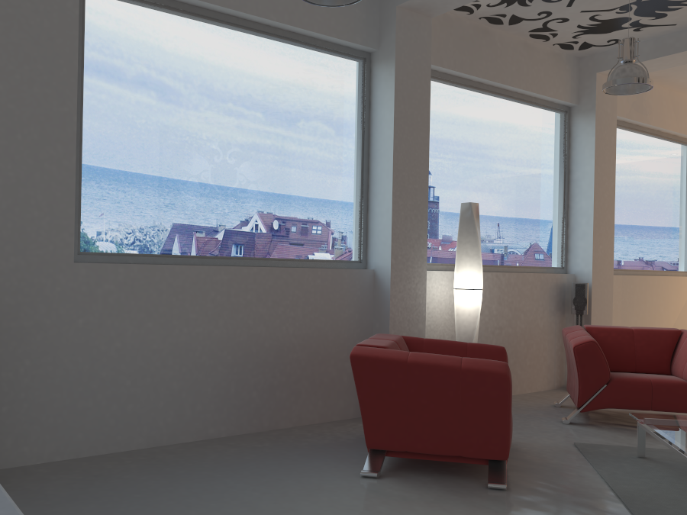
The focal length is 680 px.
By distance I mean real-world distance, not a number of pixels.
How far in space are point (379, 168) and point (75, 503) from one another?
3.38m

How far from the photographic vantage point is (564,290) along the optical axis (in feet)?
23.5

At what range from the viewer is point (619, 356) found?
5896mm

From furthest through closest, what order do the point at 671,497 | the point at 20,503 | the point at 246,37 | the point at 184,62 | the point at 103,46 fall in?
the point at 246,37, the point at 184,62, the point at 103,46, the point at 671,497, the point at 20,503

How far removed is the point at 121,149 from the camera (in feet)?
14.5

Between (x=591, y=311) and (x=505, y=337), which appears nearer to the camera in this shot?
(x=505, y=337)

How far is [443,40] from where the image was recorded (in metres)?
6.05

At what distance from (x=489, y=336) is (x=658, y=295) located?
3.10 meters

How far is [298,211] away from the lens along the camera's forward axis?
5.25m

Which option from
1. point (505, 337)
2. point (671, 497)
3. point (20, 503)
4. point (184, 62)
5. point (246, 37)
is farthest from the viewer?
point (505, 337)

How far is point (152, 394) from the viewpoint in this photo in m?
4.39

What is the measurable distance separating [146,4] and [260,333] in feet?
7.79

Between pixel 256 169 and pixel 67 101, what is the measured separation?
4.70 feet

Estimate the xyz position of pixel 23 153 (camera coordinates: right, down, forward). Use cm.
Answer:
(-187, -61, 392)

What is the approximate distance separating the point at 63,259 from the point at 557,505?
312 centimetres

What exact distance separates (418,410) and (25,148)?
2755mm

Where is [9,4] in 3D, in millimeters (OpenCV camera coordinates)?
(-1922, -1458, 3881)

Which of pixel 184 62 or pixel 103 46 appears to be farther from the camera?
pixel 184 62

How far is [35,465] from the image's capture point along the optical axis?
3.91 metres

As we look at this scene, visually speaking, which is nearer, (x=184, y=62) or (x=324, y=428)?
(x=184, y=62)

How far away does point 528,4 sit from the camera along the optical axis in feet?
19.3

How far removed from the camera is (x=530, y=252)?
701 centimetres

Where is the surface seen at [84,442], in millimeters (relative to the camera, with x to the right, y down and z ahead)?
(-1600, 1141, 4122)
